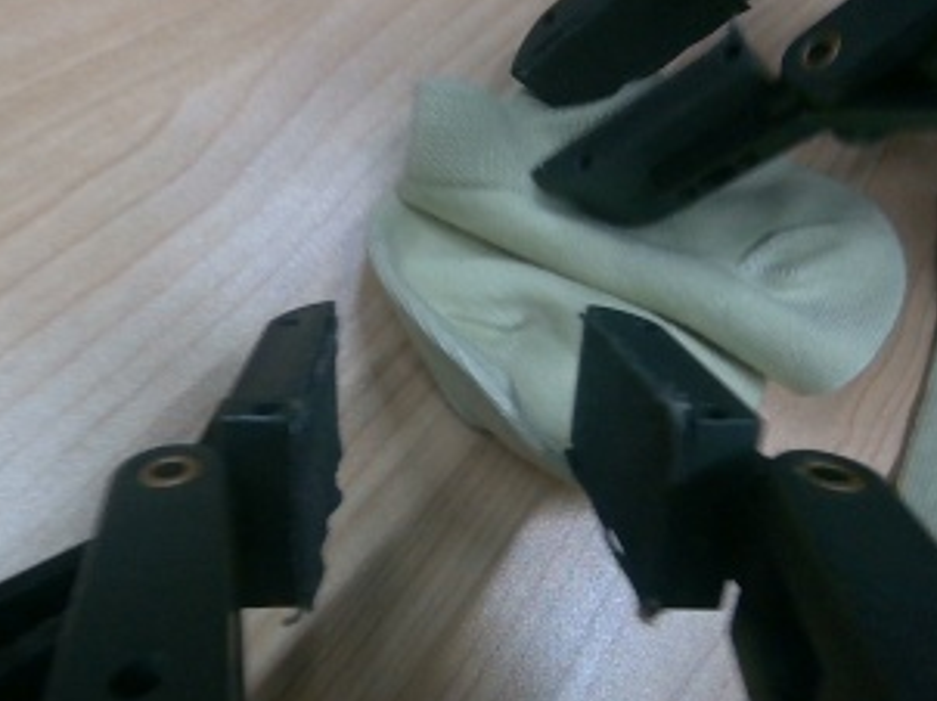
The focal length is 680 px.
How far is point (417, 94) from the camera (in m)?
0.118
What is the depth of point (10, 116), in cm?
12.8
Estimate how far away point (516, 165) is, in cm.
12.3
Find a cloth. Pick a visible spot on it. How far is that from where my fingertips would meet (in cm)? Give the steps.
Where the fingertips would meet: pixel (454, 383), depth ≈ 11.4 cm
Cloth: pixel (764, 274), depth ≈ 12.1 cm
Ahead = object depth - fingertip depth = 12.1 - 11.4 = 0.7 cm
Right of the fingertips ≈ 5.7 cm
Down from the fingertips ≈ -1.9 cm
Distance = √(ahead² + right² + down²) = √(0.7² + 5.7² + (-1.9)²) = 6.0 cm
